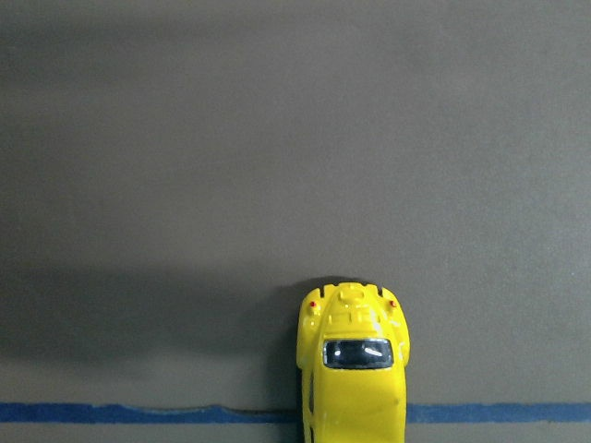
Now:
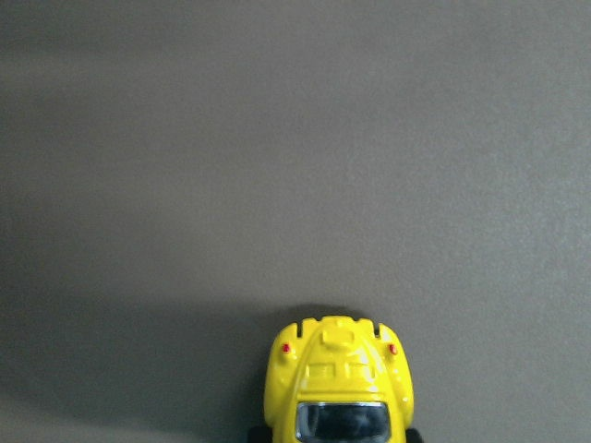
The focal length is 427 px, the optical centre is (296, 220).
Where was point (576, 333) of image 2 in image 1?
[512, 292]
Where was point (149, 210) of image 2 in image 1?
[179, 207]
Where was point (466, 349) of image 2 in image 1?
[426, 307]
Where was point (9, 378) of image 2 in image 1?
[70, 344]
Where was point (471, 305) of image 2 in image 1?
[427, 272]
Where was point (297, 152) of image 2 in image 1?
[289, 159]
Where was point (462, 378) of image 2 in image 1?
[425, 332]
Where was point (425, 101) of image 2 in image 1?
[382, 119]
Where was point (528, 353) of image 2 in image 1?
[475, 309]
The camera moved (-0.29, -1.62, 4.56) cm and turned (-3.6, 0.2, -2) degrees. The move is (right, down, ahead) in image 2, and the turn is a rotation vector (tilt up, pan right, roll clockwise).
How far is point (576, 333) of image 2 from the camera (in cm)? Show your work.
Match in image 1: (512, 292)
Lens distortion: small
Without the rotation = (512, 292) rotated by (3.6, -0.2, 2) degrees = (506, 272)
Shift in x = 506 − 576 = -70 px
Pixels from centre = 506 − 296 = 210 px
Depth = (focal length × move right − pixels from centre × move ahead) ÷ shift = (427 × (-0.29) − 210 × 4.56) ÷ (-70) = (-123.83 − 957.6) ÷ (-70) = -1081.43 ÷ (-70) = 15.4 cm
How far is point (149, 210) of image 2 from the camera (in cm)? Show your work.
Match in image 1: (179, 207)
Lens distortion: small
Without the rotation = (179, 207) rotated by (3.6, -0.2, 2) degrees = (178, 176)
Shift in y = 176 − 210 = -34 px
Pixels from centre = 176 − 220 = -44 px
Depth = (focal length × move down − pixels from centre × move ahead) ÷ shift = (427 × (-1.62) − (-44) × 4.56) ÷ (-34) = (-691.74 − (-200.64)) ÷ (-34) = -491.1 ÷ (-34) = 14.4 cm
